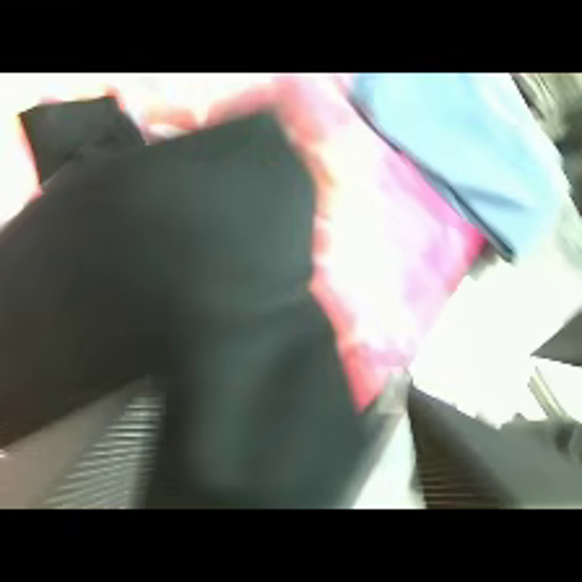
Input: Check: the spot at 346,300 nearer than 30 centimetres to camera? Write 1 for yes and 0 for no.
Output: 0
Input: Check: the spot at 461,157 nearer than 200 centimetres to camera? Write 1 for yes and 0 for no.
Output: 1
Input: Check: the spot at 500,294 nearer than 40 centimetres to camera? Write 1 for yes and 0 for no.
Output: 0
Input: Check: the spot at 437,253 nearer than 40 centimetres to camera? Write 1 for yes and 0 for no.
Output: 0
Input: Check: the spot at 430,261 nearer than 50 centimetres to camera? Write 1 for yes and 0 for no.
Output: 0
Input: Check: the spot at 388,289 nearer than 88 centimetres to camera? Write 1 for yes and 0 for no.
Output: 1
